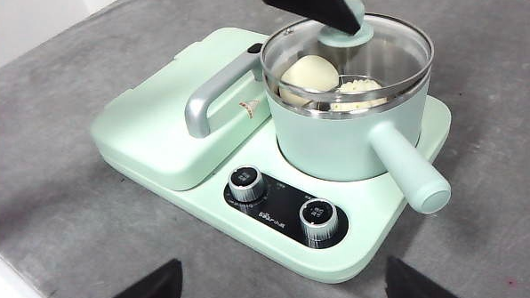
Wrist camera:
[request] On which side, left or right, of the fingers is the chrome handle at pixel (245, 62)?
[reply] Left, no doubt.
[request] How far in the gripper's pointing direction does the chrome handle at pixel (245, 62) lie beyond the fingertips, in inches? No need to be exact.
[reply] 14 in or so.
